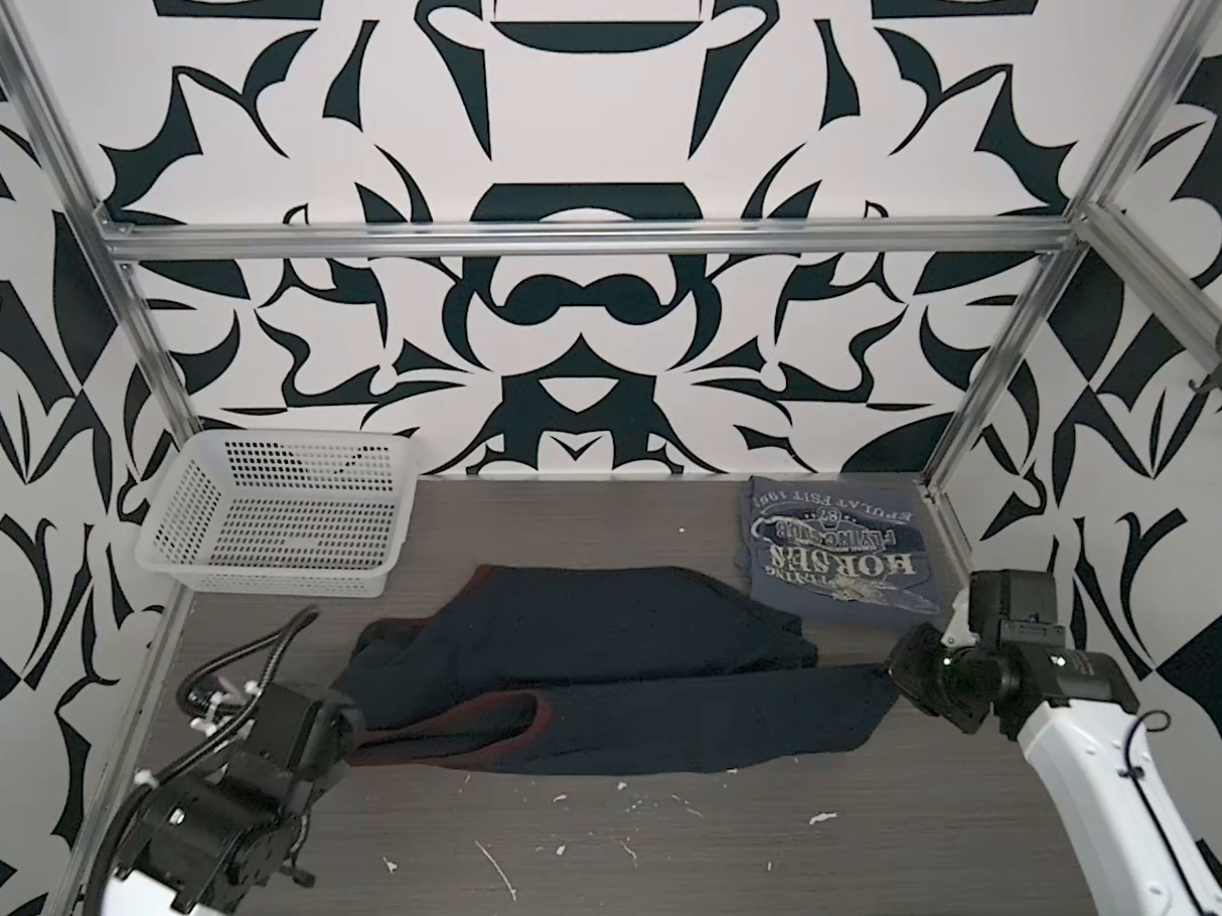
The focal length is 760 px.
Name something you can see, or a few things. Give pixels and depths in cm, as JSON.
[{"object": "white plastic laundry basket", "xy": [258, 509], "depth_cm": 118.8}]
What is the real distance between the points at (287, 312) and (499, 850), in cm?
75.6
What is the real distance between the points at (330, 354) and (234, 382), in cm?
15.7
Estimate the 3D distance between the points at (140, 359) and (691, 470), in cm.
84.8
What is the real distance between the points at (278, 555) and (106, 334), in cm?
36.5
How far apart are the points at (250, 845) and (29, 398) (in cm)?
64.3
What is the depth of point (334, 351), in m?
1.103
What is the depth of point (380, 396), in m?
1.166
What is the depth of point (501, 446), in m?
1.237
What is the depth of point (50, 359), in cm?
88.7
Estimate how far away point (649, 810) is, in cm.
89.4
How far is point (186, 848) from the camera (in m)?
0.472
